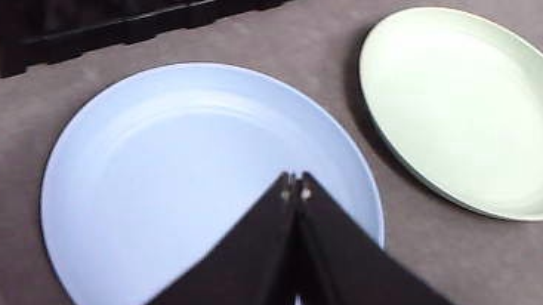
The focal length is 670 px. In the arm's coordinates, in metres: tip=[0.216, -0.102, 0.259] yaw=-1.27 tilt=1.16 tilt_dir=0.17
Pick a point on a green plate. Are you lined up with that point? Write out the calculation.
Green plate: at (480, 108)
Spot straight below the gripper: below the picture
Offset right in the picture ≈ 0.228 m
Offset up in the picture ≈ 0.278 m
Picture right, in the arm's axes = (cos(yaw), sin(yaw)) = (cos(-1.27), sin(-1.27)) = (0.296, -0.955)
Picture up, in the arm's axes = (-sin(yaw), cos(yaw)) = (0.955, 0.296)
Move = offset right × picture right + offset up × picture up = 0.228 × (0.296, -0.955) + 0.278 × (0.955, 0.296) = (0.333, -0.135) m
Target = tip + move = (0.216, -0.102) + (0.333, -0.135) = (0.549, -0.237) m
Distance to move = √(0.333² + (-0.135)²) = 0.359 m
Lined up (within 0.02 m)? 0.359 ≥ 0.02, so no
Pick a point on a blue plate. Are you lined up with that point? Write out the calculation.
Blue plate: at (199, 194)
Spot straight below the gripper: below the picture
Offset right in the picture ≈ 0.012 m
Offset up in the picture ≈ 0.159 m
Picture right, in the arm's axes = (cos(yaw), sin(yaw)) = (cos(-1.27), sin(-1.27)) = (0.296, -0.955)
Picture up, in the arm's axes = (-sin(yaw), cos(yaw)) = (0.955, 0.296)
Move = offset right × picture right + offset up × picture up = 0.012 × (0.296, -0.955) + 0.159 × (0.955, 0.296) = (0.155, 0.036) m
Target = tip + move = (0.216, -0.102) + (0.155, 0.036) = (0.371, -0.066) m
Distance to move = √(0.155² + 0.036²) = 0.159 m
Lined up (within 0.02 m)? 0.159 ≥ 0.02, so no
